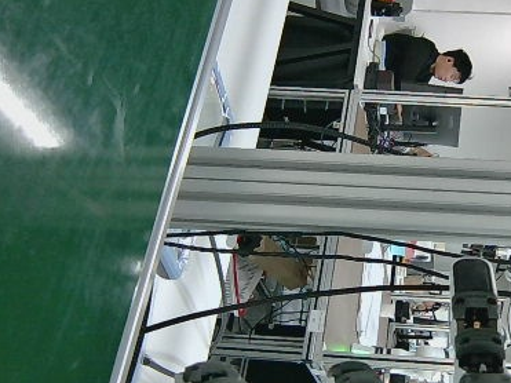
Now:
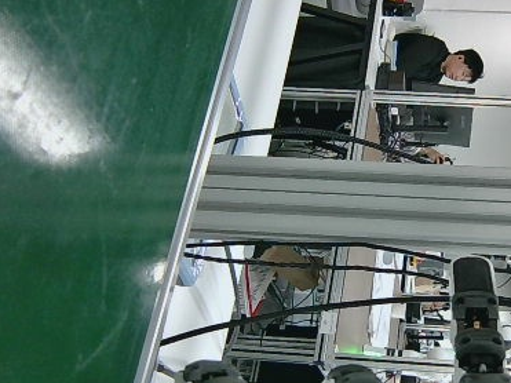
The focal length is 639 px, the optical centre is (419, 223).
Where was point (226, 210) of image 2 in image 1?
[213, 200]
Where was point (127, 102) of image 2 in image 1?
[109, 87]
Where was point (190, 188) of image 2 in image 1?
[172, 173]
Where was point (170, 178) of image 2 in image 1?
[152, 162]
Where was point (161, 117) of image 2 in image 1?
[143, 103]
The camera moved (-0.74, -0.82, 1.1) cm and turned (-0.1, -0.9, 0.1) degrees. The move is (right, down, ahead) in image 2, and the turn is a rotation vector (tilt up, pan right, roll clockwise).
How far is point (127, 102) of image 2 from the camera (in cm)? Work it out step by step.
Same point in image 1: (109, 87)
Lens distortion: small
Without the rotation = (109, 87) rotated by (0.1, 0.9, -0.1) degrees = (121, 87)
Parallax in y = 87 - 102 = -15 px
Pixels from centre = 87 - 223 = -136 px
Depth = (focal length × move down - pixels from centre × move ahead) / parallax = (639 × (-0.82) - (-136) × 1.1) / (-15) = (-523.98 - (-149.6)) / (-15) = -374.38 / (-15) = 25.0 cm
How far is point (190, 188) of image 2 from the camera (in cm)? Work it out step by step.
Same point in image 1: (172, 173)
Lens distortion: small
Without the rotation = (172, 173) rotated by (0.1, 0.9, -0.1) degrees = (183, 173)
Parallax in y = 173 - 188 = -15 px
Pixels from centre = 173 - 223 = -50 px
Depth = (focal length × move down - pixels from centre × move ahead) / parallax = (639 × (-0.82) - (-50) × 1.1) / (-15) = (-523.98 - (-55)) / (-15) = -468.98 / (-15) = 31.3 cm
